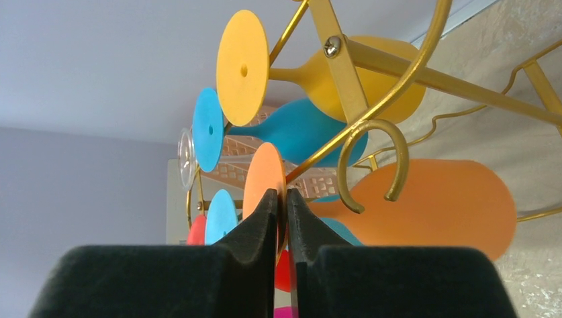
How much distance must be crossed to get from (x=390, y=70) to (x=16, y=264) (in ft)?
2.935

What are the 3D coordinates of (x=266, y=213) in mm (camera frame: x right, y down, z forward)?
(-5, 20, 106)

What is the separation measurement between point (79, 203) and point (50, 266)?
0.158 meters

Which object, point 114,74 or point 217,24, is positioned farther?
point 114,74

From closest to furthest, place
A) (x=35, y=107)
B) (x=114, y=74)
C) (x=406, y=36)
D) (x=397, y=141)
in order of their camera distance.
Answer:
(x=397, y=141) → (x=406, y=36) → (x=114, y=74) → (x=35, y=107)

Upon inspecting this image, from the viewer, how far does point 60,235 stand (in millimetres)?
724

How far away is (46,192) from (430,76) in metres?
0.892

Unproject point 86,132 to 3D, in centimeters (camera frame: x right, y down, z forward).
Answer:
(-51.7, -7.1, 78.1)

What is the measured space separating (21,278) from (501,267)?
0.935 m

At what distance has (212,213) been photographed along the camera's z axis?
0.810 feet

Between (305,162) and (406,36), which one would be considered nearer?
(305,162)

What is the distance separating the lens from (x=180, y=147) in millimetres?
329

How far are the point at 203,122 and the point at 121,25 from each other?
0.257 m

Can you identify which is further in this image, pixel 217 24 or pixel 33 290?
pixel 33 290

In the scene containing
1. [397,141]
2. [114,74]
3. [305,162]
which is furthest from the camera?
[114,74]

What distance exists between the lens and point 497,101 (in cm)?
20.1

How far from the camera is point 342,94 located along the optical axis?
12.2 centimetres

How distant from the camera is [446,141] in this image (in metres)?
0.418

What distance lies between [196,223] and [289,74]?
0.563ft

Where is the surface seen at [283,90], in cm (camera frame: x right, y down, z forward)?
(0.5, -14.4, 61.6)

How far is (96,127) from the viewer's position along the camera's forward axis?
2.486 ft

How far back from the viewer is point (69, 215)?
0.742 m

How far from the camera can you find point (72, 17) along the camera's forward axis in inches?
15.53
